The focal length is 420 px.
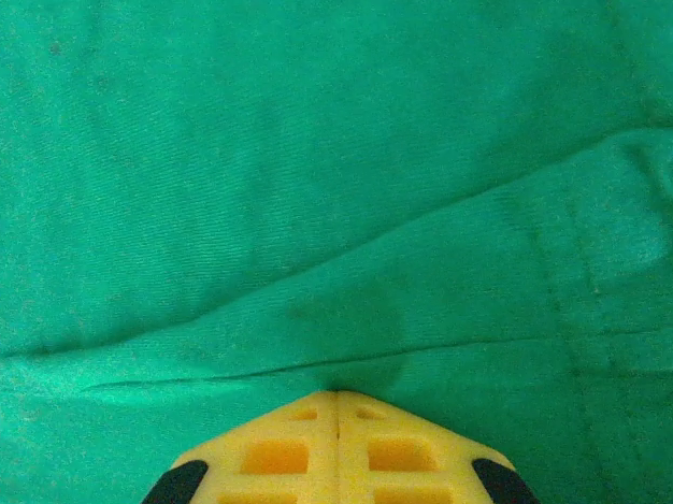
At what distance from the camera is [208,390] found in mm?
104

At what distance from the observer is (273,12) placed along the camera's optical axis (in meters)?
0.07

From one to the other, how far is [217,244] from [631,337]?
0.08 m

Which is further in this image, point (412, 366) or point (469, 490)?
point (412, 366)

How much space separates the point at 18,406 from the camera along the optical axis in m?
0.15

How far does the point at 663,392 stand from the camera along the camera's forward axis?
0.06m

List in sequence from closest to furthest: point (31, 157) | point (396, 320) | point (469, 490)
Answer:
point (469, 490) → point (396, 320) → point (31, 157)

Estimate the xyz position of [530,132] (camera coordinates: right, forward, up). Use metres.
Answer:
(0.027, 0.058, 0.016)

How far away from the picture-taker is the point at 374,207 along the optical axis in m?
0.07

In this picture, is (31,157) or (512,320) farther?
(31,157)

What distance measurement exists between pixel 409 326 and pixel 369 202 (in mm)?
23

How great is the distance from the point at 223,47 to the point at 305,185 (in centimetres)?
2.7

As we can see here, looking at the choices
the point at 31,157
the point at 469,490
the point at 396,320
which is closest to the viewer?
the point at 469,490

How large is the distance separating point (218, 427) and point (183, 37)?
3.61 inches

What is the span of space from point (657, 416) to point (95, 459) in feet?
0.54

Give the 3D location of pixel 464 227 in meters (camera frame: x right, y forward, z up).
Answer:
(0.020, 0.065, 0.004)

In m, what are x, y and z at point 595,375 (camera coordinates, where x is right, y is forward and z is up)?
(0.040, 0.066, -0.019)

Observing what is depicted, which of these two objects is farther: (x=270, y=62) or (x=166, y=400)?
(x=166, y=400)

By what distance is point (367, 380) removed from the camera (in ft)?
0.28

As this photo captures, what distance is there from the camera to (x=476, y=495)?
0.178 feet

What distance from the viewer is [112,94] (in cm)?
8.8

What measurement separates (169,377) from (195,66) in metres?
0.07

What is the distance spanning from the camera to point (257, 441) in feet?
0.23
